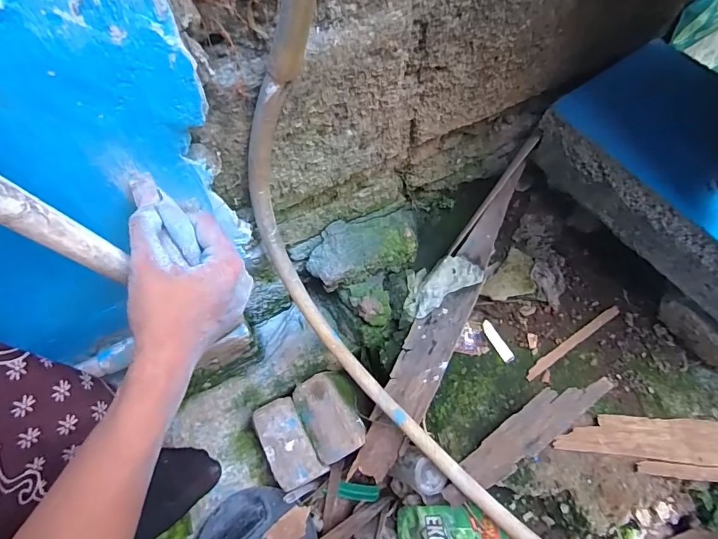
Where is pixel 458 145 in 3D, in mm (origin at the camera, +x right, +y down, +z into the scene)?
(132, -164, 558)

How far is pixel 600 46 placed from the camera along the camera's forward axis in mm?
500

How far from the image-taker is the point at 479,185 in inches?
24.35

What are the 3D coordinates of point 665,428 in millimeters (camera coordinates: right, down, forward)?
(348, 181, 478)

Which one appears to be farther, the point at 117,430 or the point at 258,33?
the point at 258,33

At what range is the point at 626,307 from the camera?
555mm

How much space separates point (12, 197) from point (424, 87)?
35.3 cm

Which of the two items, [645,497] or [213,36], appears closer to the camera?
[213,36]

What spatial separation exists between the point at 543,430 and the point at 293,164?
1.318 feet

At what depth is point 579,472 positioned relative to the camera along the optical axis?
1.546ft

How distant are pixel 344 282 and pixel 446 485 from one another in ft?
0.91

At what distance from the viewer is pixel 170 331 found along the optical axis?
0.942 feet

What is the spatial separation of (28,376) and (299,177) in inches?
11.22

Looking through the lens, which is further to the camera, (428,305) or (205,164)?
(428,305)

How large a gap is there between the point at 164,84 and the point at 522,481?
0.52m

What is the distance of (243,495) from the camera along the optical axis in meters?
0.53

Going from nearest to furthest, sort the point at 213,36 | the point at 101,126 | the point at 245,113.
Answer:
the point at 101,126
the point at 213,36
the point at 245,113

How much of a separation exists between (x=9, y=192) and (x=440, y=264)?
0.45m

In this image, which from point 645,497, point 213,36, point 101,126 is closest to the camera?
point 101,126

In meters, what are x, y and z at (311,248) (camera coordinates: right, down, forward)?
(-0.063, -0.028, 0.559)

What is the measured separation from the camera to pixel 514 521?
0.47 metres

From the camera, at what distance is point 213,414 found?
0.57 meters

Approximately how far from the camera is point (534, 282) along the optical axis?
568 mm
